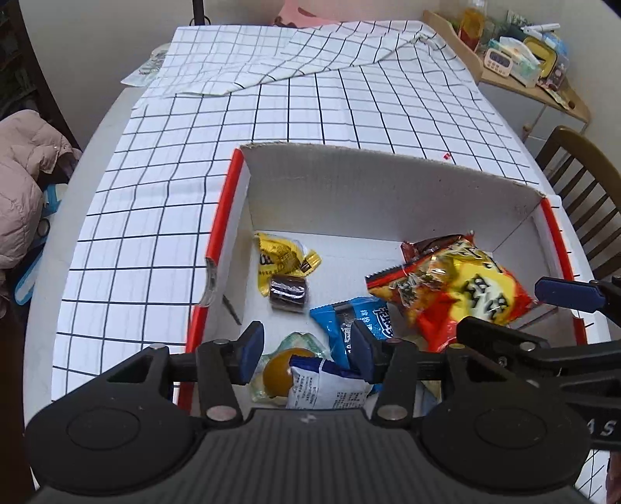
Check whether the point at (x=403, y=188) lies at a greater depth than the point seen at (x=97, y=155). Nope
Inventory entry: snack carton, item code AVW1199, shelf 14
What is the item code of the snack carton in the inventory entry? The item code is AVW1199.
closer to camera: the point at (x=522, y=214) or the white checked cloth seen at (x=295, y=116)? point at (x=522, y=214)
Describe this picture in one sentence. A black gripper reaches over an open white box with red edges that holds several colourful wrapped items, on a table covered with a white cloth with a dark grid pattern.
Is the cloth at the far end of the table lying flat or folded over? Folded over
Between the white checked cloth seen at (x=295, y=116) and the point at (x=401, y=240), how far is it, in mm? 242
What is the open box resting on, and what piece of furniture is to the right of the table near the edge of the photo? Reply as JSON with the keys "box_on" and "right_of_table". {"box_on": "checked tablecloth", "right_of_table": "wooden chair"}
